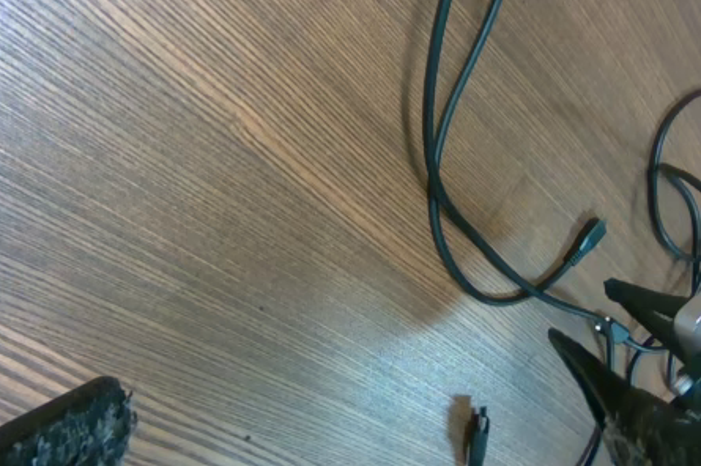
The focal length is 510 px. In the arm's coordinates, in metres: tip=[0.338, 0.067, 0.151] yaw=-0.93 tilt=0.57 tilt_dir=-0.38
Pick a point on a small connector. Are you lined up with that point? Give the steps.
Small connector: pixel (594, 229)
Where the gripper would land: (203, 245)
Error right in the image ≈ 0.272 m
Error up in the image ≈ -0.011 m (as if seen from straight overhead; perspective puts the point's pixel above the landing spot)
Image right, in the arm's axes = (cos(yaw), sin(yaw)) = (cos(-0.93), sin(-0.93)) = (0.598, -0.802)
Image up, in the arm's axes = (-sin(yaw), cos(yaw)) = (0.802, 0.598)
Move = error right × image right + error up × image up = 0.272 × (0.598, -0.802) + (-0.011) × (0.802, 0.598) = (0.154, -0.225) m
Goal = tip + move = (0.338, 0.067) + (0.154, -0.225) = (0.492, -0.158) m
Length of the move = √(0.154² + (-0.225)²) = 0.273 m
Lined up (within 0.02 m)? 0.273 ≥ 0.02, so no
